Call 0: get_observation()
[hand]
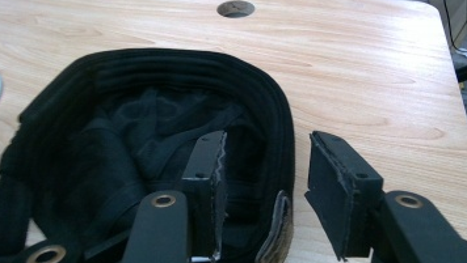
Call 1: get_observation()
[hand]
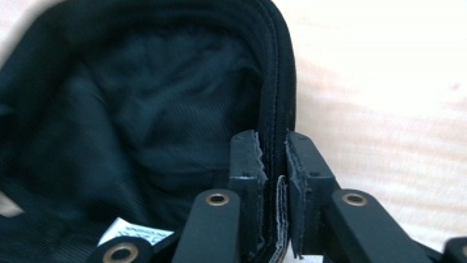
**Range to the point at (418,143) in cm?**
17.6

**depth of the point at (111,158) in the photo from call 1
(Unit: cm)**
16.3

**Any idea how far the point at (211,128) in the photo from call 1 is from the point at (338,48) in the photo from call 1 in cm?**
13.2

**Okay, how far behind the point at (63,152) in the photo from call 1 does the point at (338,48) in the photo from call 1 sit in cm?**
5.6

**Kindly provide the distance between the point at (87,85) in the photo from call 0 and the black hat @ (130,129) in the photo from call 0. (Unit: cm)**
4.9

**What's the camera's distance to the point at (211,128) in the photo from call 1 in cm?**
17.3

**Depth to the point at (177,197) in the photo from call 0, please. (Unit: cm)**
7.1

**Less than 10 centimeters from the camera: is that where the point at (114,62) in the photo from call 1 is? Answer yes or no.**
no

